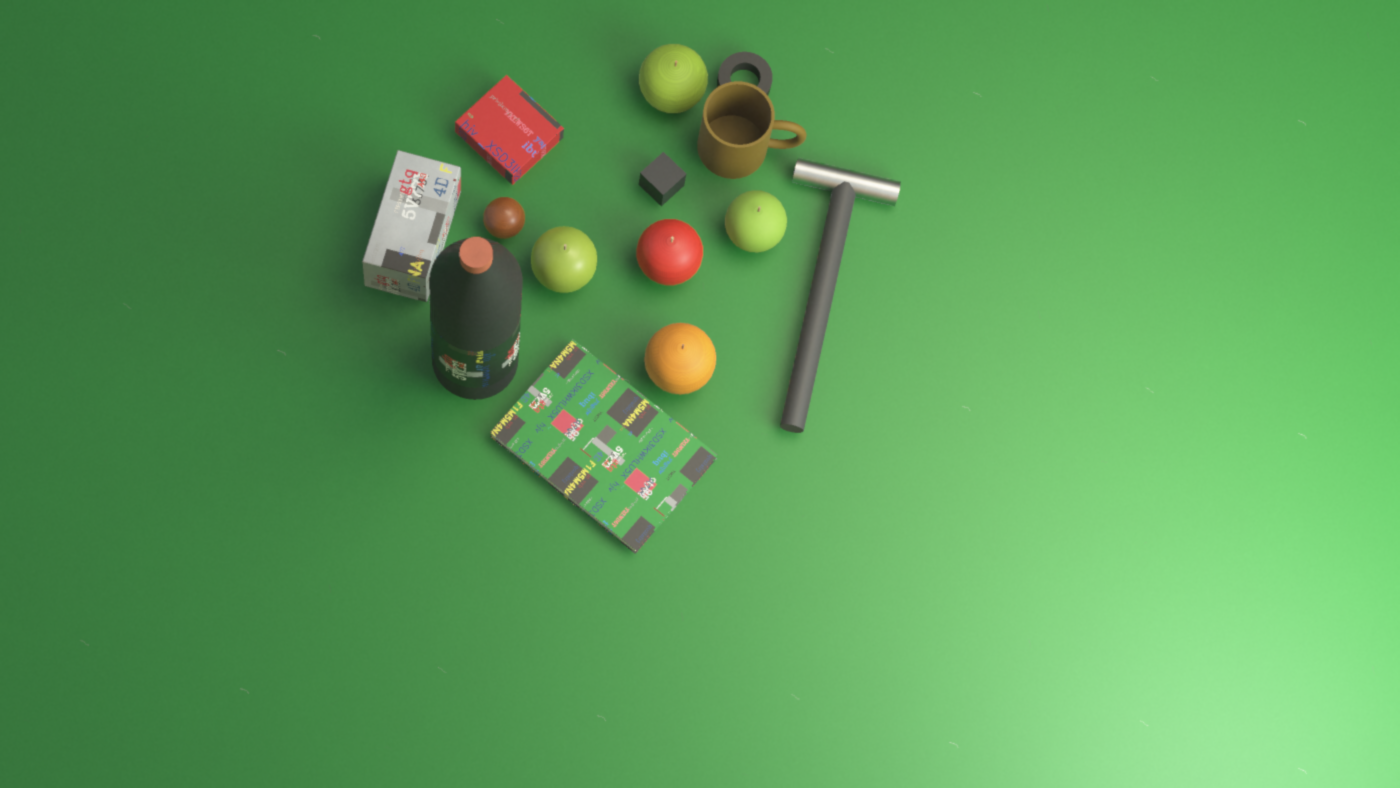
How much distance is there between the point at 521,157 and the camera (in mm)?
3077

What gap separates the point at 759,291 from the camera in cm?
308.3

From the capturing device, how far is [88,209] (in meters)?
3.055

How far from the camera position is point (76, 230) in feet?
9.998

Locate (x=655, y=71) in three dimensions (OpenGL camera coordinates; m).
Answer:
(-0.046, 0.332, -3.082)

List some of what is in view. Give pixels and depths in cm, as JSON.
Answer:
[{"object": "mug", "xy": [740, 130], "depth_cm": 313.1}, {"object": "box", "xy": [411, 225], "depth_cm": 299.9}]

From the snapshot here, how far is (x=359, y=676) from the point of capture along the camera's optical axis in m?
2.930

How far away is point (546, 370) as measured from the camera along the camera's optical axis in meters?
3.024

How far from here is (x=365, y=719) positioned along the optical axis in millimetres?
2918

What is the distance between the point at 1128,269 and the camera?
3.120 meters

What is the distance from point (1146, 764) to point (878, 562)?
331mm

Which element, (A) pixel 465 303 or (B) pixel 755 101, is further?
(B) pixel 755 101

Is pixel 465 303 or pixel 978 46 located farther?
pixel 978 46

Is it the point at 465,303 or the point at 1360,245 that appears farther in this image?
the point at 1360,245

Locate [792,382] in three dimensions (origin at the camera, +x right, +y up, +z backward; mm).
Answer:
(94, 12, -3033)

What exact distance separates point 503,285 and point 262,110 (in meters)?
0.457

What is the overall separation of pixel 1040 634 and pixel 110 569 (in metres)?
0.924

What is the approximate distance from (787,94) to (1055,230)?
315mm
